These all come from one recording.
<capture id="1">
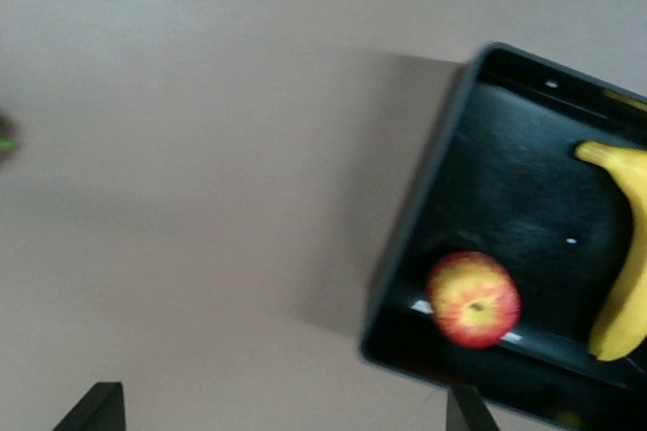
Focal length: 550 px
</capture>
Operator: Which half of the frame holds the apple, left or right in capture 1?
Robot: Right
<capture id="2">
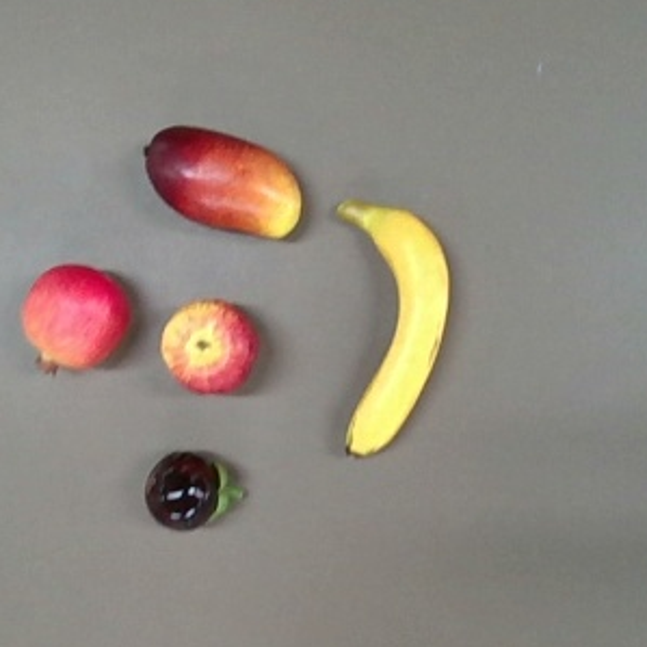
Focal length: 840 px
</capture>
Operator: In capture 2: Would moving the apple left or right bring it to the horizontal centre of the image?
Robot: Right
